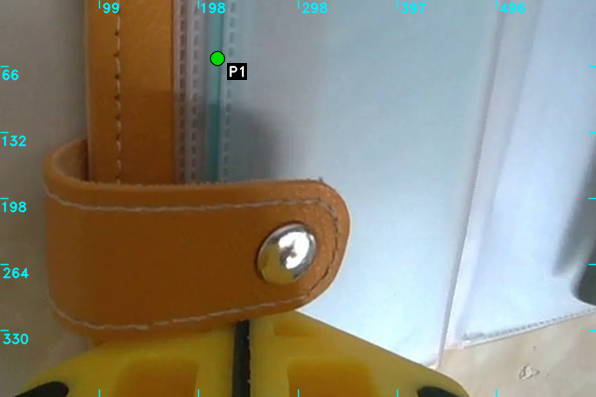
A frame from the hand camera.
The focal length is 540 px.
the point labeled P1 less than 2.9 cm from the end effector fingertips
no
